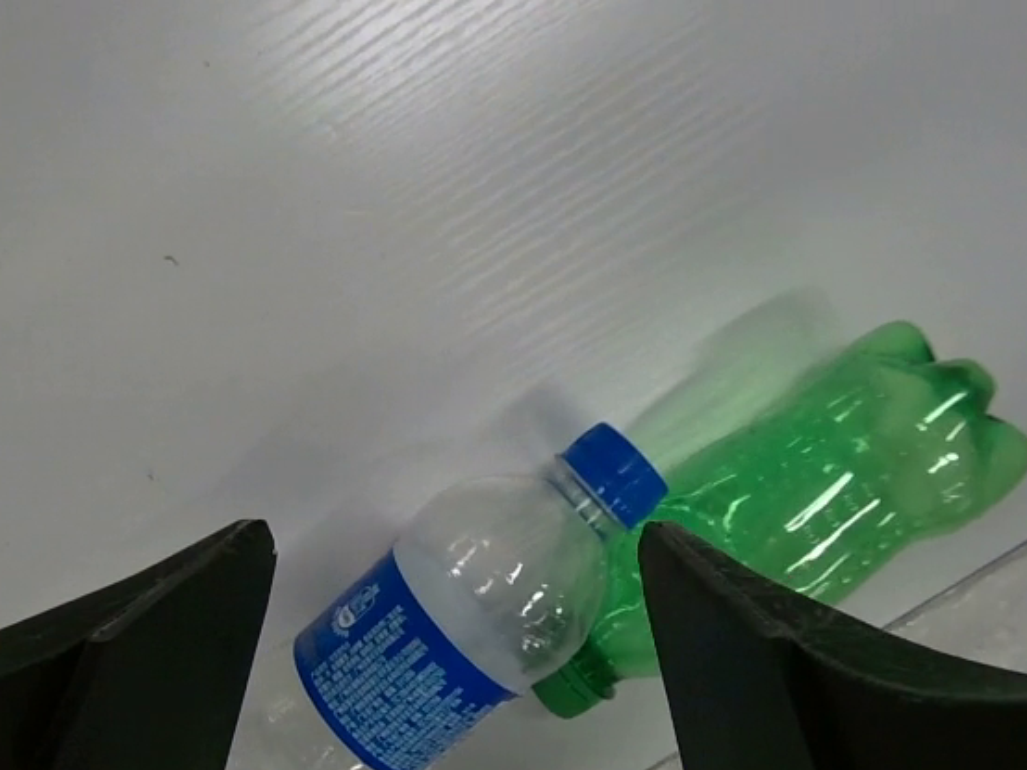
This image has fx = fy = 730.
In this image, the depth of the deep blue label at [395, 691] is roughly 19.2 cm.
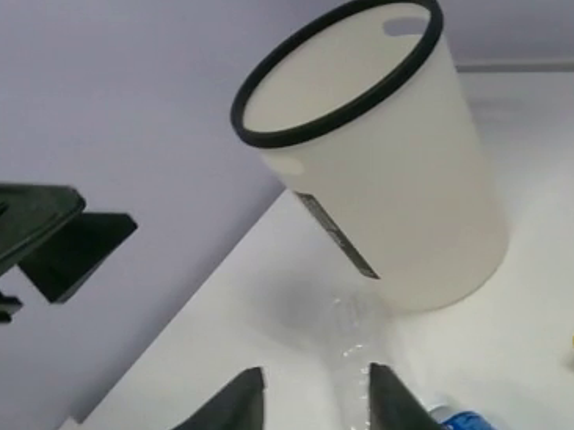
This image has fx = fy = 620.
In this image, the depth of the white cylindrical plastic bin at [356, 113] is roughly 44.3 cm.
